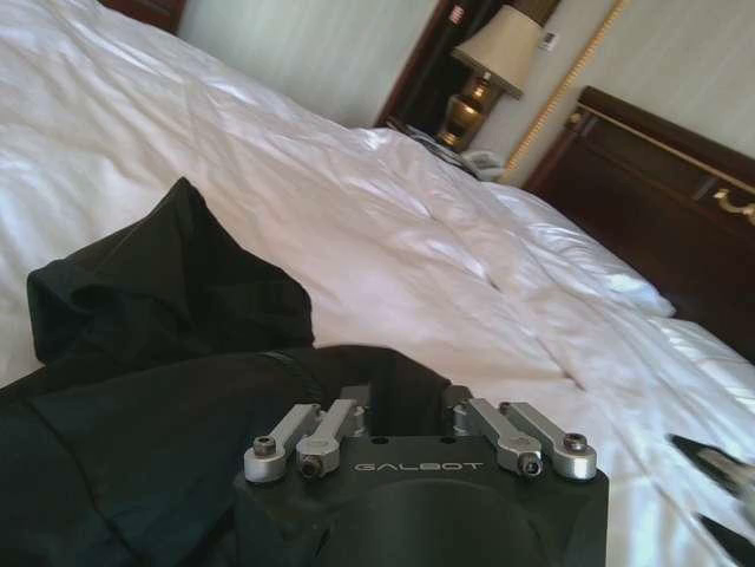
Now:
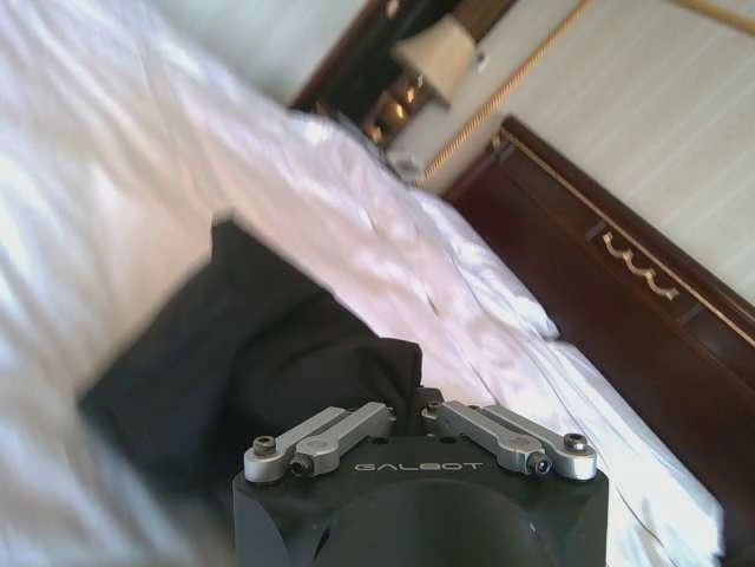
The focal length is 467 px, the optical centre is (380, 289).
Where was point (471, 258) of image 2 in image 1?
[553, 238]
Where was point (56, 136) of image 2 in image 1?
[77, 145]
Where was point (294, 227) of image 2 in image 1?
[322, 211]
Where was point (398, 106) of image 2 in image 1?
[466, 107]
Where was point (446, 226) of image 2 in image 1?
[524, 212]
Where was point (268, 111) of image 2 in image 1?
[320, 125]
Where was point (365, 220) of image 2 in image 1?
[420, 210]
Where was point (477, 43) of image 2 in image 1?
[542, 24]
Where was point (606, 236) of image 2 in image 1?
[720, 193]
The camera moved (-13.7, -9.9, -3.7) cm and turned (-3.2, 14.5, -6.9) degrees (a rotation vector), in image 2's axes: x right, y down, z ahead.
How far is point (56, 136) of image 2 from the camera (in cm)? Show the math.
Same point in image 1: (77, 145)
Lens distortion: small
Corrected for the turn = (77, 145) rotated by (3.2, -14.5, 6.9) degrees = (-111, 24)
Disparity in x = -111 - 56 = -167 px
Pixels from centre = -111 - 380 = -491 px
Depth = (focal length × move right - pixels from centre × move ahead) / disparity = (467 × (-13.7) - (-491) × (-3.7)) / (-167) = (-6397.9 - 1816.7) / (-167) = -8214.6 / (-167) = 49.2 cm
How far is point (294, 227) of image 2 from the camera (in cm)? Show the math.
Same point in image 1: (322, 211)
Lens distortion: small
Corrected for the turn = (322, 211) rotated by (3.2, -14.5, 6.9) degrees = (207, 163)
Disparity in x = 207 - 294 = -87 px
Pixels from centre = 207 - 380 = -173 px
Depth = (focal length × move right - pixels from centre × move ahead) / disparity = (467 × (-13.7) - (-173) × (-3.7)) / (-87) = (-6397.9 - 640.1) / (-87) = -7038 / (-87) = 80.9 cm
